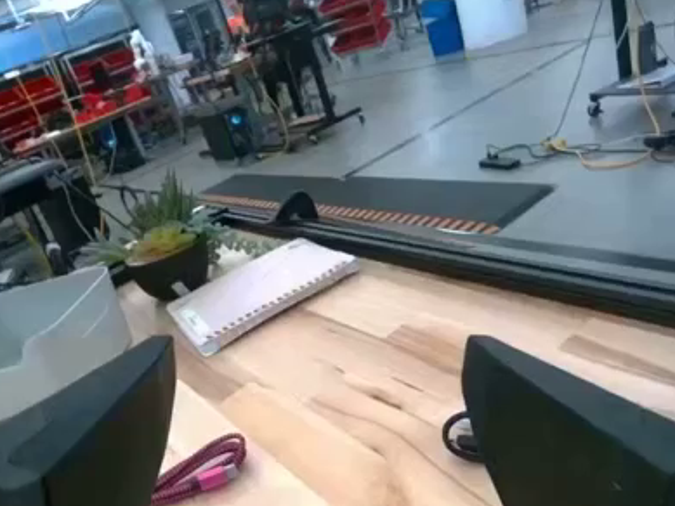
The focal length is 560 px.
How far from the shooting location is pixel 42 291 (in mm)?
577

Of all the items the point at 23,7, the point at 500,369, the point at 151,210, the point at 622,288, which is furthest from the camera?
the point at 23,7

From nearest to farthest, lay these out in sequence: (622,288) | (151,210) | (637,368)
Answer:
(637,368) → (622,288) → (151,210)

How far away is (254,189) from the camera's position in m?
4.64

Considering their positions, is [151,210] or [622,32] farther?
[622,32]

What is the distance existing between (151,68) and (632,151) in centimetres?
394.2

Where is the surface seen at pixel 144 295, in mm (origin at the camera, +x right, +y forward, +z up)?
(-241, 678, -53)

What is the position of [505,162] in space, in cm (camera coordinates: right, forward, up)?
(98.6, 351.2, 54.3)

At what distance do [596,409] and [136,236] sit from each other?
0.66 meters

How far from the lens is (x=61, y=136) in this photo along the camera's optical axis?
4691mm

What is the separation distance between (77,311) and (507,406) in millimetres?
491

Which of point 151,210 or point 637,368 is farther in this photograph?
point 151,210

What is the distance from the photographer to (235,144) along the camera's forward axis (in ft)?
18.66

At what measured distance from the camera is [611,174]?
114.75 inches

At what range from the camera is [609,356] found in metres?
0.37

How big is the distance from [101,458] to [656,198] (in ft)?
9.37

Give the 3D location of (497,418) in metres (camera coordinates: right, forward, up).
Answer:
(0.026, 0.095, -0.027)

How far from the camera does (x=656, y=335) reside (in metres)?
0.37

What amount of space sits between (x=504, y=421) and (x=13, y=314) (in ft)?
2.10

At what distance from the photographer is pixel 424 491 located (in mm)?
309

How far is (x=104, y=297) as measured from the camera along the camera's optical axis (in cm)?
54.0

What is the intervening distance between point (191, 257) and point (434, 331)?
0.32 meters

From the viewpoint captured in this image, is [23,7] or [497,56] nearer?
[23,7]
